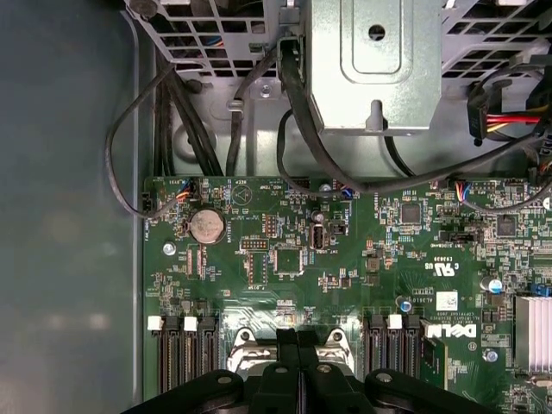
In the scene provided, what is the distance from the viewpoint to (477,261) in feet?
0.674

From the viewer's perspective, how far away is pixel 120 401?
7.25 inches

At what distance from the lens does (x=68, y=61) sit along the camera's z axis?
0.451 ft

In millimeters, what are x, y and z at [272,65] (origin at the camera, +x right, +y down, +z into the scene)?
(-2, -84, 196)

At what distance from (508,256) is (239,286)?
16.4 cm

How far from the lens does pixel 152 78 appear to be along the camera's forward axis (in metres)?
0.208

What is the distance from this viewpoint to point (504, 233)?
205mm

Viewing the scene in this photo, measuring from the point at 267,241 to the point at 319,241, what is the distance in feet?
0.106

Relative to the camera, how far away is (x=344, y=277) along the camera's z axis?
0.206 meters

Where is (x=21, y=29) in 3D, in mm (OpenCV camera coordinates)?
(-84, -60, 112)

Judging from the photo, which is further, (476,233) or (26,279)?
(476,233)

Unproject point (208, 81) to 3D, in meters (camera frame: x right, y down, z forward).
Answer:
(-0.043, -0.083, 0.218)

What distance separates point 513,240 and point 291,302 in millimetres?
140

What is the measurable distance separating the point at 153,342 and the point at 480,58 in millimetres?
248

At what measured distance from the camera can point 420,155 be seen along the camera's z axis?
219mm

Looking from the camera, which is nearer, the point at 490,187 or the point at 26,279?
the point at 26,279

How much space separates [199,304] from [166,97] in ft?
0.435

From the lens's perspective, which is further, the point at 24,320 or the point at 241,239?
the point at 241,239

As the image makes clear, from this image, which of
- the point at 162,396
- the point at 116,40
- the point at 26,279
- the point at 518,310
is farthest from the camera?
the point at 518,310

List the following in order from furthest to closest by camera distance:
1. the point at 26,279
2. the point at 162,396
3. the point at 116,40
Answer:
the point at 116,40, the point at 26,279, the point at 162,396

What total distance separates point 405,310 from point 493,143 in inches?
4.81

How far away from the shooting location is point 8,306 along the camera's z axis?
108 mm

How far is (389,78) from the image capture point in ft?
0.408
